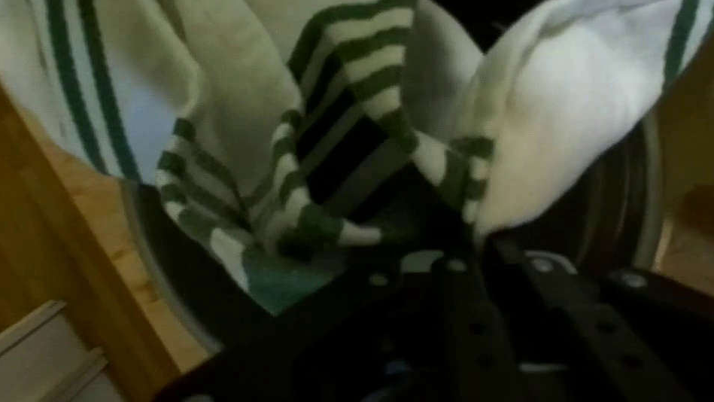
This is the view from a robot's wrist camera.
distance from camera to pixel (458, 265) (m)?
0.128 m
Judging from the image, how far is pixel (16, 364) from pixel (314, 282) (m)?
1.765 m
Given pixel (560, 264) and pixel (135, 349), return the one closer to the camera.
Pixel (560, 264)
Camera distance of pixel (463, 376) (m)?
0.085 m
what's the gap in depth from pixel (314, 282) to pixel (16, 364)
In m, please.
1.428 m
